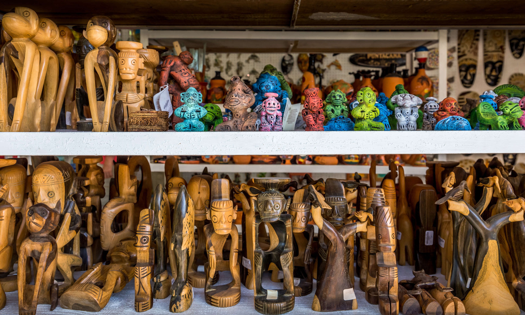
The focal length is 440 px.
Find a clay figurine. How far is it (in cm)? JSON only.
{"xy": [239, 108], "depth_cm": 86.8}
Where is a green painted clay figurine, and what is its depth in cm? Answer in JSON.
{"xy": [366, 111], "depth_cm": 86.7}
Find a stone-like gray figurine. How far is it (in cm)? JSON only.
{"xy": [406, 110], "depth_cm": 91.7}
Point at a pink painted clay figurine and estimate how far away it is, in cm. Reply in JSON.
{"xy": [271, 113], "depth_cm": 85.6}
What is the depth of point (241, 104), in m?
0.868
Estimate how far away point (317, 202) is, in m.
0.808
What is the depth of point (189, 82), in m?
0.960
